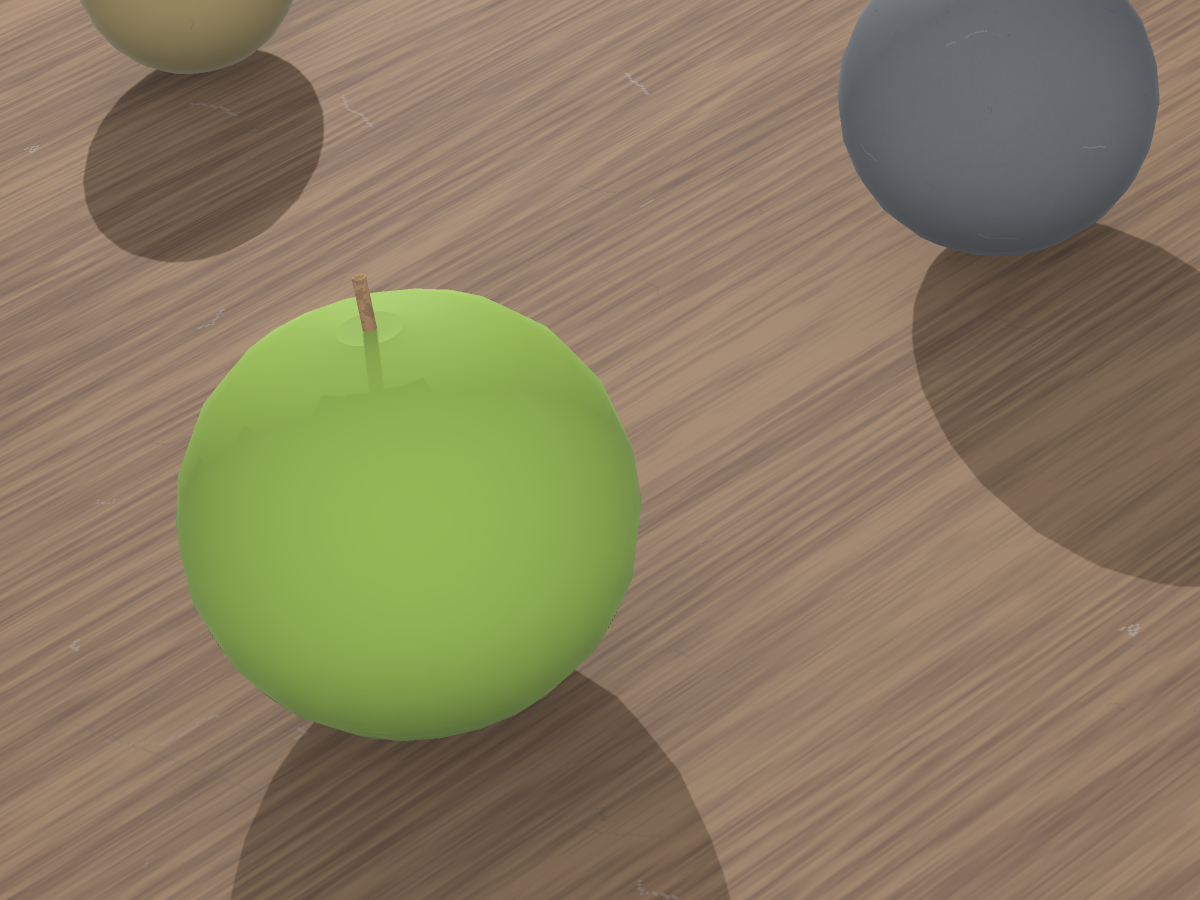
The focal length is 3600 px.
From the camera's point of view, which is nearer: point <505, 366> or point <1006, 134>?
point <505, 366>
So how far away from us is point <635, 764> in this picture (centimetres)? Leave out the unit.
62.9
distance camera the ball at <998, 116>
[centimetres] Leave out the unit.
72.1
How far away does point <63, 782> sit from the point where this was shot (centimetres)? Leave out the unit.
65.1
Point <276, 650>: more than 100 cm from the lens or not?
Nope
